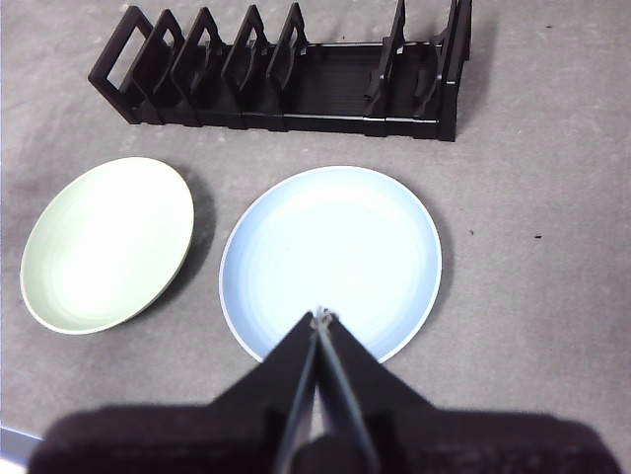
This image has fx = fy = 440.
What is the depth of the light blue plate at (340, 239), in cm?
40.4
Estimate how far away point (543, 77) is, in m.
0.441
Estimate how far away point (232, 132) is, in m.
0.517
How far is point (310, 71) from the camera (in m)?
0.515
